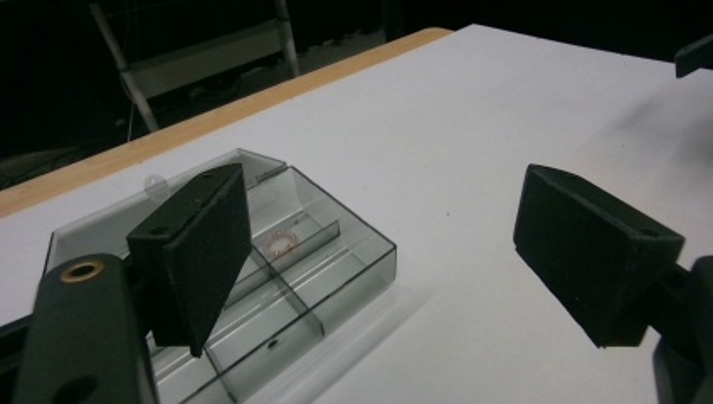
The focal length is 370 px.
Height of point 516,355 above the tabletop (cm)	0.0
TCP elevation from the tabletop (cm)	14.8
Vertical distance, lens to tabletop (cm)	21.5
